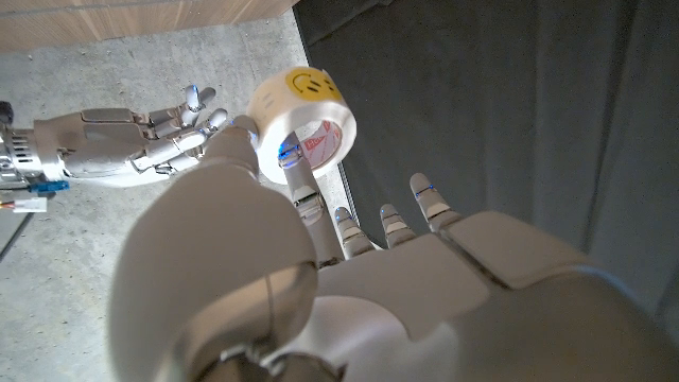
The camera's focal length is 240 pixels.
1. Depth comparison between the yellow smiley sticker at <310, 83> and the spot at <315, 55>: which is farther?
the spot at <315, 55>
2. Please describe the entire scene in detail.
A robotic hand in the foreground holds a white roll bearing yellow smiley faces, with one finger passing through its open core. A second robotic hand reaches in from the left over a grey, concrete-like surface. A wood-toned surface is visible at the upper left, and a dark grey area fills the right side.
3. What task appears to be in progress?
A robot appears to be handling a roll of smiley-face stickers with its hand.
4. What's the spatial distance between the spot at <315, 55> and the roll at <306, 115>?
810 mm
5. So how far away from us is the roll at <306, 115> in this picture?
129 mm
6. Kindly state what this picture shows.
The picture shows a robotic hand gripping a white roll with yellow smiley faces while another robotic hand is positioned nearby.
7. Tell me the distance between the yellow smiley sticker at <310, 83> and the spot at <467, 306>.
122 mm
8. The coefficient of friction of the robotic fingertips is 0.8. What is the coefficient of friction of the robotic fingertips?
The coefficient of friction of the robotic fingertips is 0.8.
